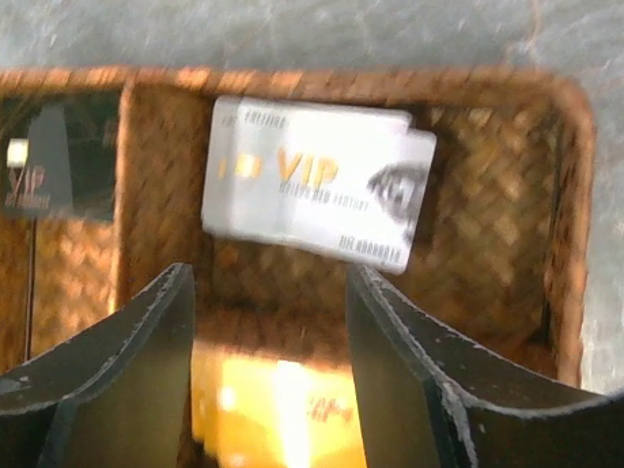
Roughly how far is point (57, 93) from point (176, 146) in the actual scene?
Answer:
About 0.056m
Any idea how far point (91, 106) is from point (275, 397)?
Answer:
About 0.147m
I need to know: is point (426, 452) nearer the camera than point (176, 146) is? (Y/N)
Answer:
Y
Compare the depth of point (275, 397) and point (567, 82). Which is farther?
Answer:
Point (275, 397)
Which one is deeper in the image, point (57, 93) or point (426, 431)?
Answer:
Point (57, 93)
Estimate the distance between the camera and point (91, 106).
Answer:
About 0.245m
How far apart are point (426, 452) and point (567, 82) in real space, point to point?
Answer:
About 0.125m
